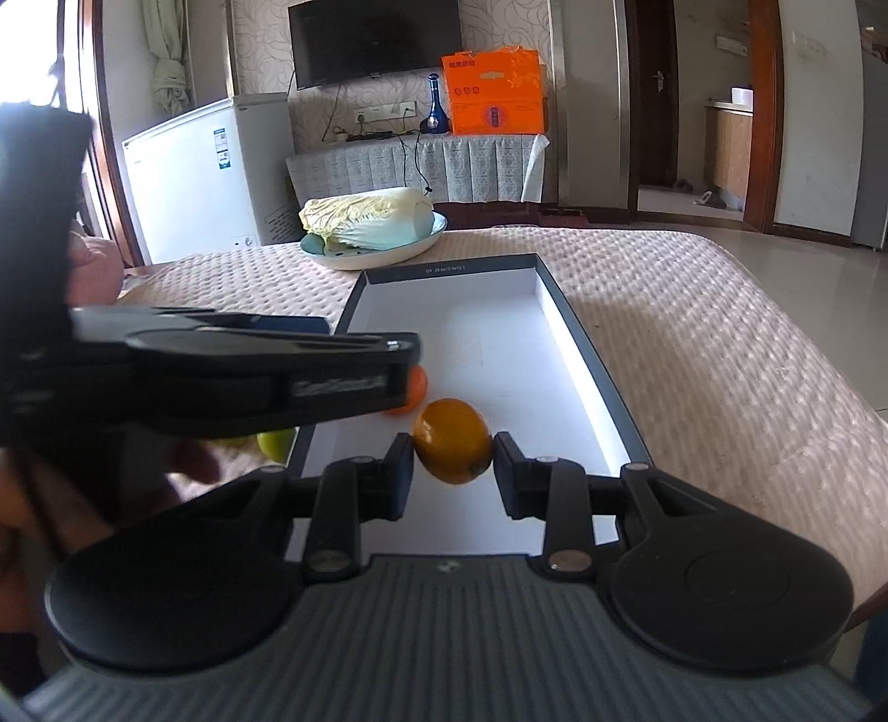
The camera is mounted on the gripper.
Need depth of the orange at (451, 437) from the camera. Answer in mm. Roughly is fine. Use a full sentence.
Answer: The camera's distance to the orange at (451, 437) comes out to 136 millimetres.
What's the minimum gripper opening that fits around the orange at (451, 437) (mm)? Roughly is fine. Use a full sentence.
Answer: To grasp the orange at (451, 437), the gripper must open about 26 millimetres.
